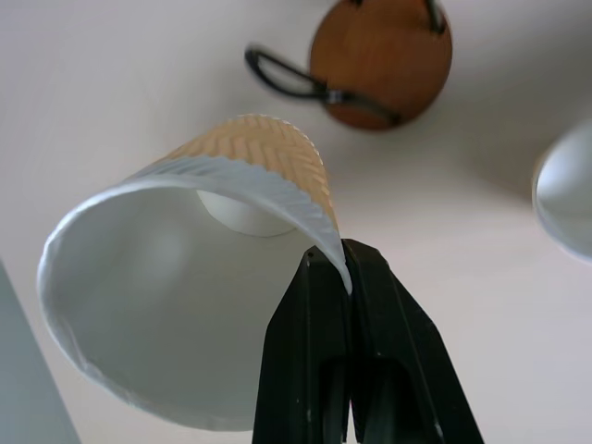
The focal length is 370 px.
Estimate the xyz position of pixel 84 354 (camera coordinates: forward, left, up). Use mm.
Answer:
(77, 45, -28)

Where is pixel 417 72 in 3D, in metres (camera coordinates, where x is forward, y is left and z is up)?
(0.256, -0.086, 0.107)

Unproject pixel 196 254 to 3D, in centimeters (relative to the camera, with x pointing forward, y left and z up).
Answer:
(13.9, 3.8, -1.2)

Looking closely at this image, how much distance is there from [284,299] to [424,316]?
0.03 m

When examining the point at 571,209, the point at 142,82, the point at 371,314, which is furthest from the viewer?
the point at 142,82

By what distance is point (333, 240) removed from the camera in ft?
0.24

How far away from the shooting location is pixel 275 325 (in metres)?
0.07

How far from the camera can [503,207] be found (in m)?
0.26

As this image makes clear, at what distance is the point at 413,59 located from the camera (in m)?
0.26

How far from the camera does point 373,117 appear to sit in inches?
10.94

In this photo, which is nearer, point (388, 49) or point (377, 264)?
point (377, 264)

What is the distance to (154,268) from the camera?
115 mm

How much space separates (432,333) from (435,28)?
24.5 centimetres

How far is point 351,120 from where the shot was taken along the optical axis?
0.934 ft

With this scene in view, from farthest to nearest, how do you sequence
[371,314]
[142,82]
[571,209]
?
[142,82] > [571,209] > [371,314]

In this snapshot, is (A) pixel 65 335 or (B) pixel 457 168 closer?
(A) pixel 65 335

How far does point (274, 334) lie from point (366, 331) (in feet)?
0.05

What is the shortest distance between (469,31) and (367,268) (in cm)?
24.7

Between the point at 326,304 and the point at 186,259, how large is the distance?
8.1cm

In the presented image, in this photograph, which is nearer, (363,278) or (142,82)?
(363,278)

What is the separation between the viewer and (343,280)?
71mm

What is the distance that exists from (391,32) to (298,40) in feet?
0.24

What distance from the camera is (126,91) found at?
0.37m
